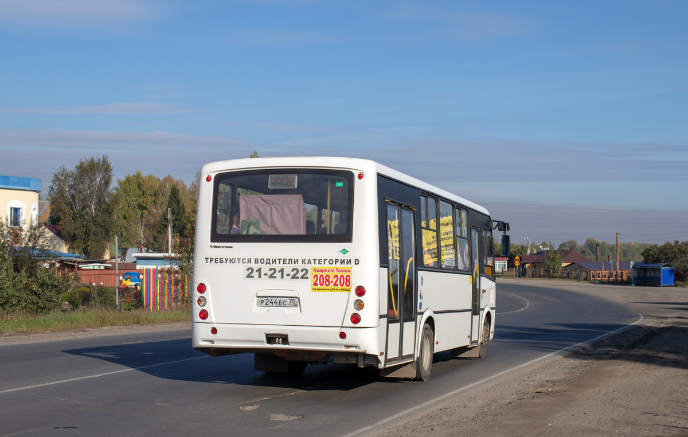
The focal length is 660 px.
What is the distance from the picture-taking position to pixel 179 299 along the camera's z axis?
30125 millimetres

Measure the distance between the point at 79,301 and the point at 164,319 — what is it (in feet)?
13.4

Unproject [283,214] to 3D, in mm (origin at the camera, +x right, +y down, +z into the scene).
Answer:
(-795, -56, 8688)

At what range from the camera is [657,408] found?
831cm

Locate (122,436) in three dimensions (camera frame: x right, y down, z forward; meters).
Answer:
(-2.18, 2.15, 6.52)

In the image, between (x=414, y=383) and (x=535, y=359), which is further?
(x=535, y=359)

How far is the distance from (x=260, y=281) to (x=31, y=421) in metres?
3.04

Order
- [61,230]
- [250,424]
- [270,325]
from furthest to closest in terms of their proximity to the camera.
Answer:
[61,230] → [270,325] → [250,424]

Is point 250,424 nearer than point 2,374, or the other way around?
point 250,424

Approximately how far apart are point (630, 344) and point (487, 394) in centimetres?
998

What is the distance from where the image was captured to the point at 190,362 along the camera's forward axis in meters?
12.2

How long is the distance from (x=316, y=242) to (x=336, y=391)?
235 cm

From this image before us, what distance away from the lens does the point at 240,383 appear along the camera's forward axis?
32.4ft

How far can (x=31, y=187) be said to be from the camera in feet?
165

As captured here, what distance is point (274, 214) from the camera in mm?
8727

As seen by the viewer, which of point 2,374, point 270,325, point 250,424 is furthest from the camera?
point 2,374

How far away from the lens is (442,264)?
11125 millimetres

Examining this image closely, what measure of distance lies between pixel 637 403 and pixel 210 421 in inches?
215

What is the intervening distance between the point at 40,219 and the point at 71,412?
3053 inches

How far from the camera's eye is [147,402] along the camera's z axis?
27.1 feet

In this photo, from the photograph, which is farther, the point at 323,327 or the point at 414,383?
the point at 414,383

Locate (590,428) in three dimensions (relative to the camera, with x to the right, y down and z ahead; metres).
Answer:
(2.65, 2.26, 7.12)

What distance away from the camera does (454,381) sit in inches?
420
